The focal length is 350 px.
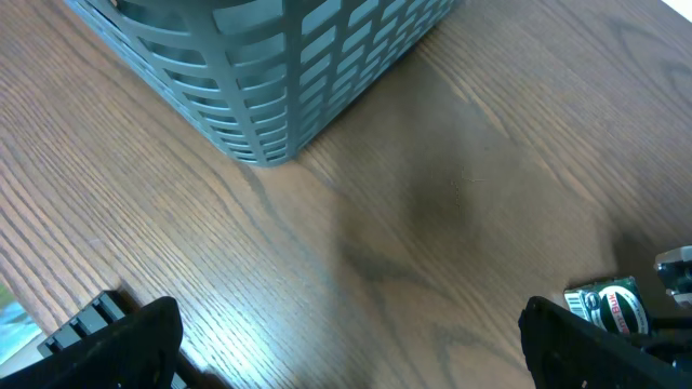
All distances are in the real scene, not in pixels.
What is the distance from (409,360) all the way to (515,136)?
0.265 metres

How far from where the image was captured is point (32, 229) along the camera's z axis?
0.313 meters

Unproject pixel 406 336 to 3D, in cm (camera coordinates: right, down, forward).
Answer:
(5.2, 13.0, 32.3)

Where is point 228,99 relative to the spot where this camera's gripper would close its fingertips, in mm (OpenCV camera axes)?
(-63, -84, 89)

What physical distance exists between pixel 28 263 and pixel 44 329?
2.37 inches

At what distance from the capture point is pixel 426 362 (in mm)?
319

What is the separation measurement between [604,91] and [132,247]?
552 mm

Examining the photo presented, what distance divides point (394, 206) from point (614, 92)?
1.057ft

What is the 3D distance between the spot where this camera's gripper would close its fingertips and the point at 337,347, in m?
0.242

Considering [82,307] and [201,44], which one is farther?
[82,307]

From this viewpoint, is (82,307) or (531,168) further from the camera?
(531,168)

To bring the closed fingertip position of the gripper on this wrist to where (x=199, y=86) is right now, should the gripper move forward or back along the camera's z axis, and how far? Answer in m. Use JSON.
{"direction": "forward", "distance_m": 0.087}

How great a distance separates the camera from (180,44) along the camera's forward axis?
5.62 inches

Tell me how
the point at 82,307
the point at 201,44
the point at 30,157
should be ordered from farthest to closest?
the point at 30,157 > the point at 82,307 > the point at 201,44

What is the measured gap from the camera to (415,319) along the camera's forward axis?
32.8 cm

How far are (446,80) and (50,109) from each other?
16.36 inches

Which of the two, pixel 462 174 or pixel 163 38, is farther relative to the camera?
pixel 462 174

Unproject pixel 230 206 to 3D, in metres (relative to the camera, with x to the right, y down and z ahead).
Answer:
(-0.114, 0.011, 0.338)

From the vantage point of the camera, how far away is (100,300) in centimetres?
28.9

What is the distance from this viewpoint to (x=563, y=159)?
394 mm

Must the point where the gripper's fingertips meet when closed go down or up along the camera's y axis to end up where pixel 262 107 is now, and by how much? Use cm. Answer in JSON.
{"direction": "up", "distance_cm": 8.4}

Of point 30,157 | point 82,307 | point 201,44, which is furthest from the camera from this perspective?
point 30,157

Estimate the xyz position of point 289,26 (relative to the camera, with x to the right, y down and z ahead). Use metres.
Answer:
(-0.025, -0.071, 0.147)

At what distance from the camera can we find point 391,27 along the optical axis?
254mm

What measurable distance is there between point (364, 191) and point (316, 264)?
0.285 ft

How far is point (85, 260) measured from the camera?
311mm

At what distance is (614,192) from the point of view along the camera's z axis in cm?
38.9
